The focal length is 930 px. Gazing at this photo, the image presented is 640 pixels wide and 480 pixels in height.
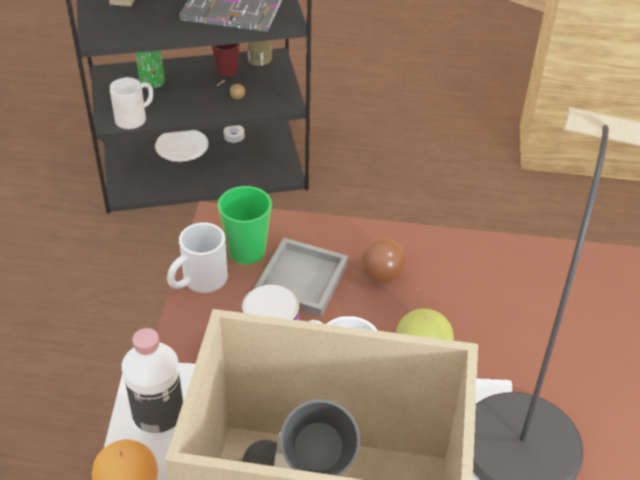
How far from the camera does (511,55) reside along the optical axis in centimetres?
312.7

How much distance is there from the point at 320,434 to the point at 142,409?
0.773ft

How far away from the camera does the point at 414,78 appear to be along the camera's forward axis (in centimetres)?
301.9

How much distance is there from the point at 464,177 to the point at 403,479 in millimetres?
1623

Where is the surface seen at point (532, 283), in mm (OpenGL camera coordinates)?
(320, -65, -1398)

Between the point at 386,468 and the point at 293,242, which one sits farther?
the point at 293,242

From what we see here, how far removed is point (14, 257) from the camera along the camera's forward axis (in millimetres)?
2405

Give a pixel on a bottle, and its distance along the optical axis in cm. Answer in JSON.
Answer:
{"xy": [153, 386], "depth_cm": 110.9}

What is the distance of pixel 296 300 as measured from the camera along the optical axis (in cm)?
121.6

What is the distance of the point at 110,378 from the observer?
2.136 m

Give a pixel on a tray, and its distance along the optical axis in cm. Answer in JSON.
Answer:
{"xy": [305, 273], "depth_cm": 139.8}

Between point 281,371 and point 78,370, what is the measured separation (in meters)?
1.178

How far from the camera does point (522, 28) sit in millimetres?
3250

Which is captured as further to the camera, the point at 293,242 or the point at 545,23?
the point at 545,23

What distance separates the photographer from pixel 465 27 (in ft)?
10.653

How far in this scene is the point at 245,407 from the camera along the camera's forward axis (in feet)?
3.814

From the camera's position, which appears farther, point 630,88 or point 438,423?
point 630,88

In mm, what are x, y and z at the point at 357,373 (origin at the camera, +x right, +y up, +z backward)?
(44, -155, -1080)

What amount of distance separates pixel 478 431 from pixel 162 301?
1273mm
